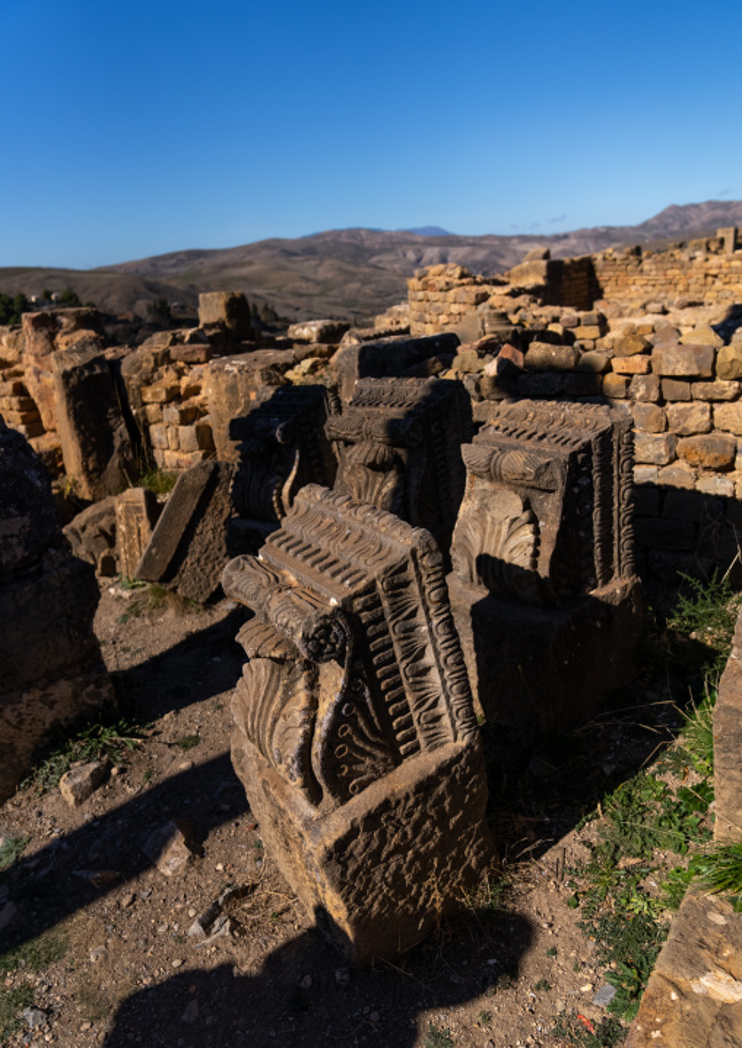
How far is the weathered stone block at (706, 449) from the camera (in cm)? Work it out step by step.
Edges: (676, 451), (736, 451)
Actual size ≈ 39.7 cm
Apparent size = 736 − 676 = 60 px
Focal length ≈ 710 px
Depth = focal length × actual size ÷ apparent size = 710 × 39.7 ÷ 60 = 469.8 cm
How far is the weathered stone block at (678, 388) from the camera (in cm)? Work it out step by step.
Edges: (661, 390), (691, 390)
Actual size ≈ 19.8 cm
Apparent size = 691 − 661 = 30 px
Depth = focal length × actual size ÷ apparent size = 710 × 19.8 ÷ 30 = 468.6 cm
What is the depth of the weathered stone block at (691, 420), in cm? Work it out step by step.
Edges: (667, 418), (711, 418)
Actual size ≈ 29.3 cm
Apparent size = 711 − 667 = 44 px
Depth = focal length × actual size ÷ apparent size = 710 × 29.3 ÷ 44 = 472.8 cm
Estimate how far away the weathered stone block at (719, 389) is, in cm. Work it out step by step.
Edges: (691, 390), (741, 390)
Actual size ≈ 32.9 cm
Apparent size = 741 − 691 = 50 px
Depth = focal length × actual size ÷ apparent size = 710 × 32.9 ÷ 50 = 467.2 cm
